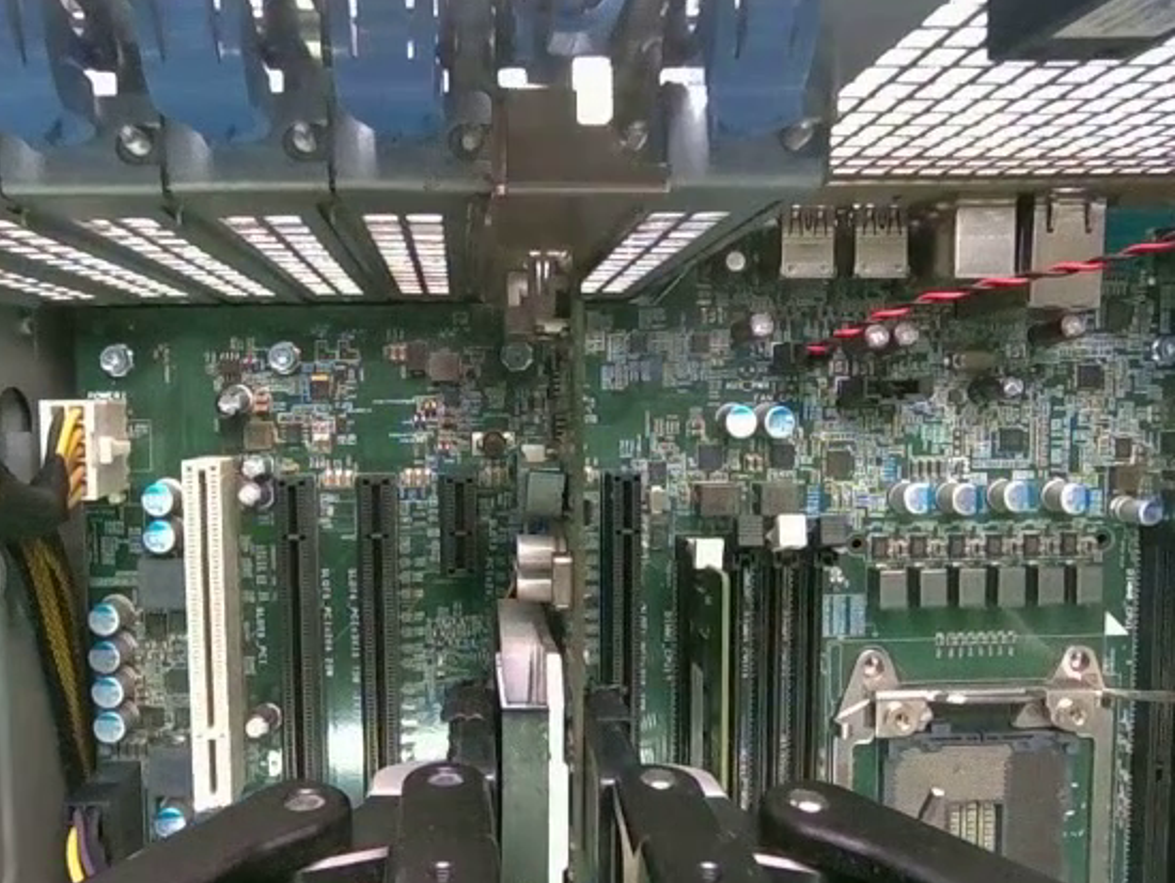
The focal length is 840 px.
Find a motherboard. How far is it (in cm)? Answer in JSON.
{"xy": [859, 554], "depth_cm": 21.7}
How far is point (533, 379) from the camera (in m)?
0.21
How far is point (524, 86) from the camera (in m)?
0.10
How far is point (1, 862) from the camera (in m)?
0.18
